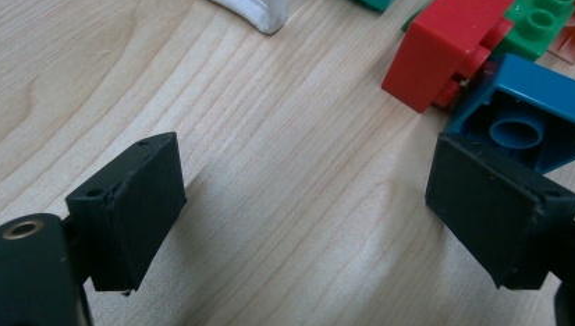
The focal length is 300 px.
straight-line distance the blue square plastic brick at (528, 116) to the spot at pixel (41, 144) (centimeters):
16
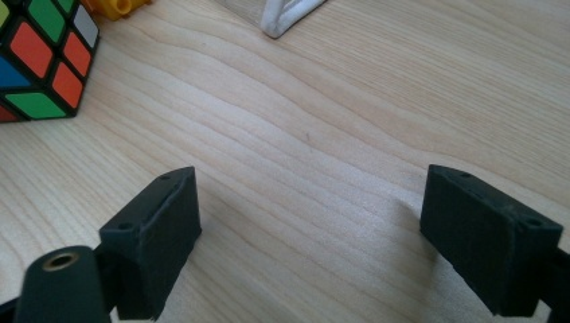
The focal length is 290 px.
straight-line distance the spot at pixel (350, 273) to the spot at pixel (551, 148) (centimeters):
10
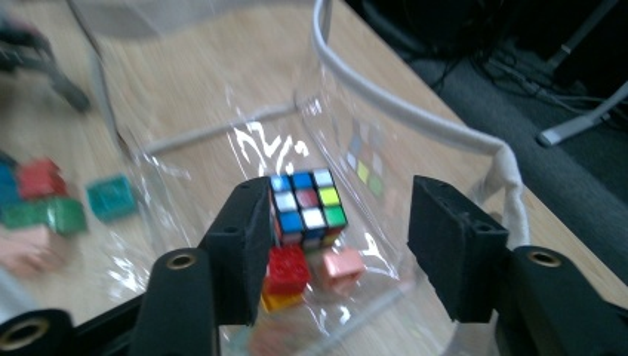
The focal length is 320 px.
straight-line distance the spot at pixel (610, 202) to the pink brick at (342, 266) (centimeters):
160
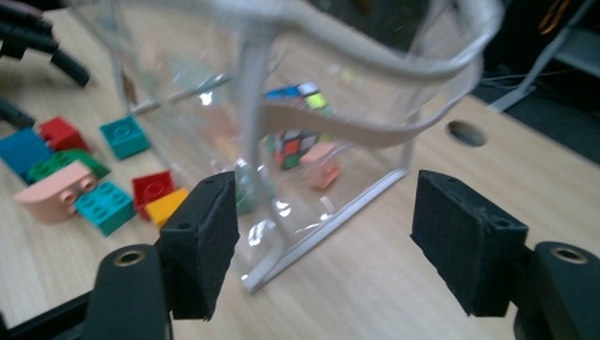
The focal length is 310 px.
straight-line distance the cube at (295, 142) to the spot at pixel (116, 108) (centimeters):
21
